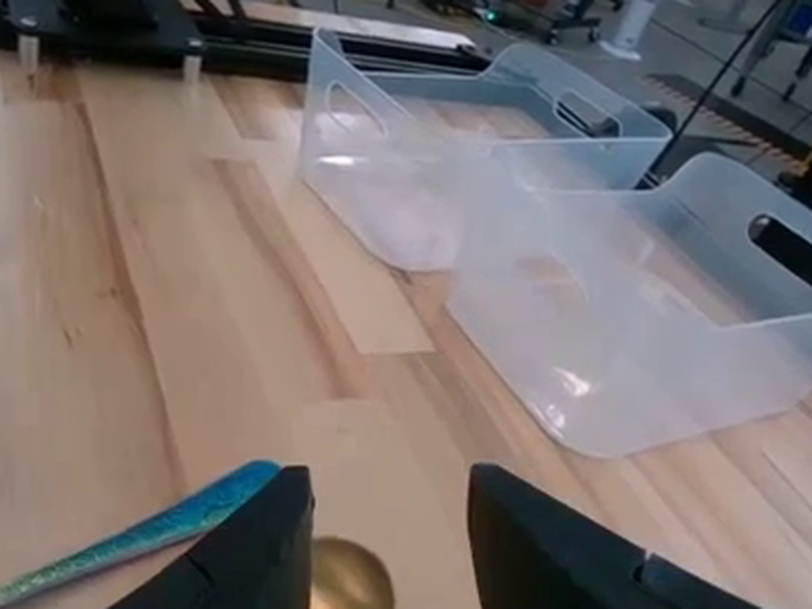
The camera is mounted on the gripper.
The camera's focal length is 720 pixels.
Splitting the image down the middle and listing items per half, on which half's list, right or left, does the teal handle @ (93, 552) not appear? Right.
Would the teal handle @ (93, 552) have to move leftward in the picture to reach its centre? No.
